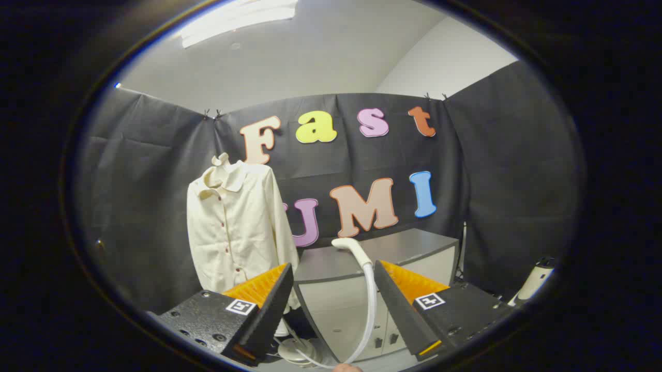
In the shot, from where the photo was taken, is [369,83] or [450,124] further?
[369,83]

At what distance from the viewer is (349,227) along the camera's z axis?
0.834 m

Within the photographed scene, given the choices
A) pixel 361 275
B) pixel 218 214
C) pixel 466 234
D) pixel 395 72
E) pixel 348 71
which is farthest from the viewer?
pixel 348 71

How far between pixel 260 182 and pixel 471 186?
103.1cm

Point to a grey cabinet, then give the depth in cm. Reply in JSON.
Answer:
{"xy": [382, 253], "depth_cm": 49.0}

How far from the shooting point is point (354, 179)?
864mm

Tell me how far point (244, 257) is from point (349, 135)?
0.846 m

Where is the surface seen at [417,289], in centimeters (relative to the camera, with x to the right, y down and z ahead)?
(5.6, 7.8, 8.4)

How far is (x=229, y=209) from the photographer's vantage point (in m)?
0.470

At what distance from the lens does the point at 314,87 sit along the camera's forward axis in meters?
1.704

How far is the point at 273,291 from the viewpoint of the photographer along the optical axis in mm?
88

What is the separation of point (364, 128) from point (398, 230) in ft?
2.252

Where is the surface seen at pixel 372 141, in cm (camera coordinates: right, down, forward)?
(20.6, -32.0, 89.3)

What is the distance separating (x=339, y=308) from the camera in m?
0.355

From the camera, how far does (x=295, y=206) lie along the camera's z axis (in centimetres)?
84.7

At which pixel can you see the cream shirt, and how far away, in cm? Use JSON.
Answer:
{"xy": [238, 227], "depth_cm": 45.7}

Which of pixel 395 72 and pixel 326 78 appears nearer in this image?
pixel 395 72

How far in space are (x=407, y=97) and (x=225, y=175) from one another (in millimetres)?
1218

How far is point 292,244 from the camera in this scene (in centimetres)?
50.1
